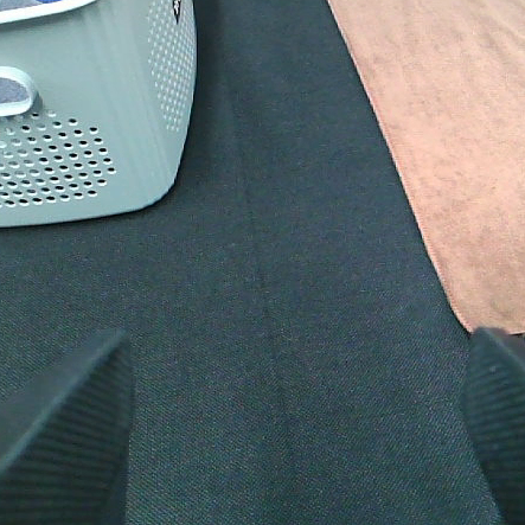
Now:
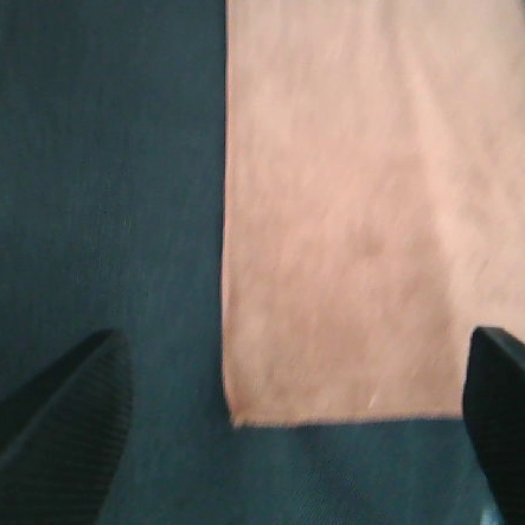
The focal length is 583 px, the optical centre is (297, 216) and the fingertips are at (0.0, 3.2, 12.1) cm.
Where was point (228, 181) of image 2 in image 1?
[408, 193]
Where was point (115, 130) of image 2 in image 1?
[322, 189]
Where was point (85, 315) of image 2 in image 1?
[345, 299]
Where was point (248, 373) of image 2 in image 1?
[474, 309]
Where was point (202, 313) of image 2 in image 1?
[423, 279]
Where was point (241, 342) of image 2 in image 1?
[460, 290]
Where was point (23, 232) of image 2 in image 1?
[289, 261]
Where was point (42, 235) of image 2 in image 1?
[300, 260]
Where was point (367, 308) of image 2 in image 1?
out of view
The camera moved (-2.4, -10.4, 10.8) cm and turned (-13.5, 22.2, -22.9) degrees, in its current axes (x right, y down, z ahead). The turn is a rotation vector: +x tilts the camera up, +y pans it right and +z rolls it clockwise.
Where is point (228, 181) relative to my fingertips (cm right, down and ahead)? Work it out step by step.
Match in image 1: (408, 193)
Lens distortion: small
Without the rotation = (408, 193) rotated by (13.5, -22.2, 22.9) degrees = (213, 55)
Parallax in y = 55 - 181 = -126 px
Pixels from centre = 55 - 216 = -161 px
Depth = (focal length × move down - pixels from centre × move ahead) / parallax = (583 × (-10.4) - (-161) × 10.8) / (-126) = (-6063.2 - (-1738.8)) / (-126) = -4324.4 / (-126) = 34.3 cm
Right of the camera = (x - centre x) × depth / focal length = (228 - 297) × 34.3 / 583 = -4.1 cm
Down from the camera = (y - centre y) × depth / focal length = (181 - 216) × 34.3 / 583 = -2.1 cm
From the fingertips = (right, down, depth) - fingertips = (-4.1, -2.1, 34.3) - (0.0, 3.2, 12.1) = (-4.1, -5.3, 22.2) cm
Between the fingers? no
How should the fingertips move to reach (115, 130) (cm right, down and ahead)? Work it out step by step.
Match in image 1: (322, 189)
Lens distortion: small
Without the rotation = (322, 189) rotated by (13.5, -22.2, 22.9) degrees = (129, 9)
Parallax in y = 9 - 130 = -121 px
Pixels from centre = 9 - 216 = -207 px
Depth = (focal length × move down - pixels from centre × move ahead) / parallax = (583 × (-10.4) - (-207) × 10.8) / (-121) = (-6063.2 - (-2235.6)) / (-121) = -3827.6 / (-121) = 31.6 cm
Right of the camera = (x - centre x) × depth / focal length = (115 - 297) × 31.6 / 583 = -9.9 cm
Down from the camera = (y - centre y) × depth / focal length = (130 - 216) × 31.6 / 583 = -4.7 cm
From the fingertips = (right, down, depth) - fingertips = (-9.9, -4.7, 31.6) - (0.0, 3.2, 12.1) = (-9.9, -7.9, 19.5) cm
Between the fingers? no
